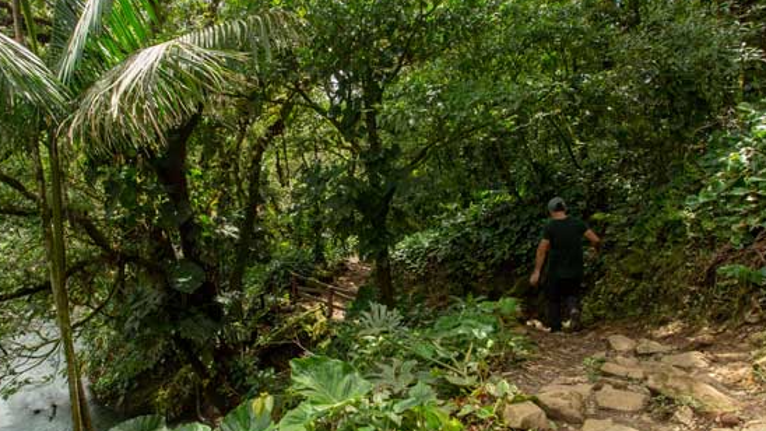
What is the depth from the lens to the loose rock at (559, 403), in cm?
276.6
